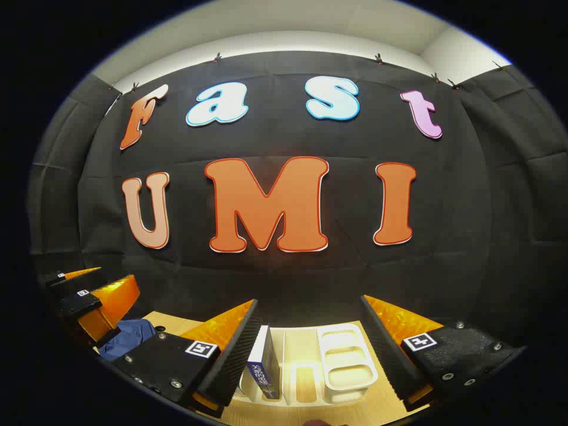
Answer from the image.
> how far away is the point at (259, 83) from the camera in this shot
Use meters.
0.53 m
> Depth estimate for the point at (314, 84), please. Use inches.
21 in
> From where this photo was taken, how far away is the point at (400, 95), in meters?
0.52 m
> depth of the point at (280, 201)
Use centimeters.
52 cm
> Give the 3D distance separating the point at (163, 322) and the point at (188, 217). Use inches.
22 in
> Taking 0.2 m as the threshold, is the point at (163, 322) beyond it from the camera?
Yes
